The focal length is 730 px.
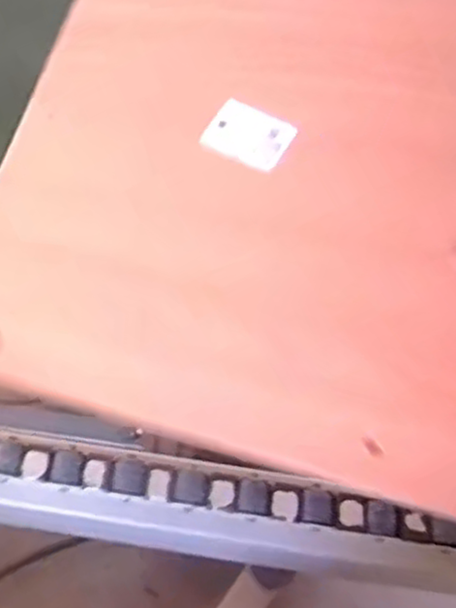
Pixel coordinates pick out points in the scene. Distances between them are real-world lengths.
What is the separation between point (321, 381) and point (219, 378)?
6.3cm

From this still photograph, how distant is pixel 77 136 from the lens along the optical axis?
1.786 ft

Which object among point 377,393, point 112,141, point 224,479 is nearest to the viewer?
point 377,393

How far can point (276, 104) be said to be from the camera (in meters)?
0.53

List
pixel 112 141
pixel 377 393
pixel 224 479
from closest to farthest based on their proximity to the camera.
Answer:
pixel 377 393
pixel 112 141
pixel 224 479

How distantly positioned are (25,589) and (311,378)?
1122mm

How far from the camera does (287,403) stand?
45.7 cm

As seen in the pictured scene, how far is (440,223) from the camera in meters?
0.47

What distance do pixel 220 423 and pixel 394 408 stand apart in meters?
0.10

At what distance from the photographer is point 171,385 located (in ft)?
1.55

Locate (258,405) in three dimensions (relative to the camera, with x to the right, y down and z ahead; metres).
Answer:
(0.017, 0.061, 0.460)

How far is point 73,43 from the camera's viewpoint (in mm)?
578

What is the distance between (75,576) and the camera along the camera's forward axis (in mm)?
1409

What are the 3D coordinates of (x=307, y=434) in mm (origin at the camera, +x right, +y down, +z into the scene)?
(45, 76, 451)

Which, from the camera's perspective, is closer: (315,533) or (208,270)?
(208,270)

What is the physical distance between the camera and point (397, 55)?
0.54 meters

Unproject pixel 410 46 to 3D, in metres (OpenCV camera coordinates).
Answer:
(0.131, -0.186, 0.534)

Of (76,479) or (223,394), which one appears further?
(76,479)

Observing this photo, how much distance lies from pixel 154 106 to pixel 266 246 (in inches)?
5.96

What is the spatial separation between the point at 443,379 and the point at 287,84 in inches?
9.22

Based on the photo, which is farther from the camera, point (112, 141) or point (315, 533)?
point (315, 533)

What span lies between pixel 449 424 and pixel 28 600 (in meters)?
1.16

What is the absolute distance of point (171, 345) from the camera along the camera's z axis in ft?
1.57
